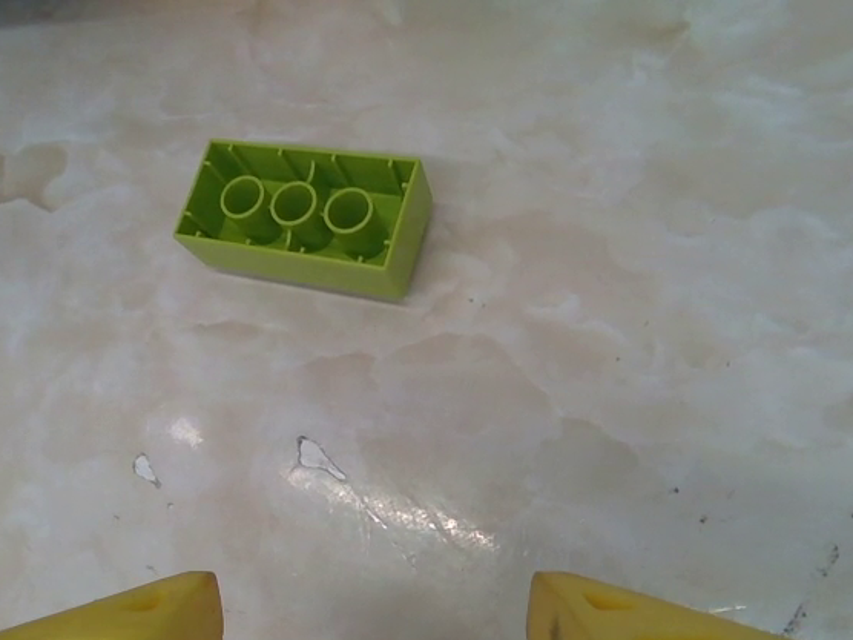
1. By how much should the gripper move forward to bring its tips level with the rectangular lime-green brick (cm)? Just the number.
9.5
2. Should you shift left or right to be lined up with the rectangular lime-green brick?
left
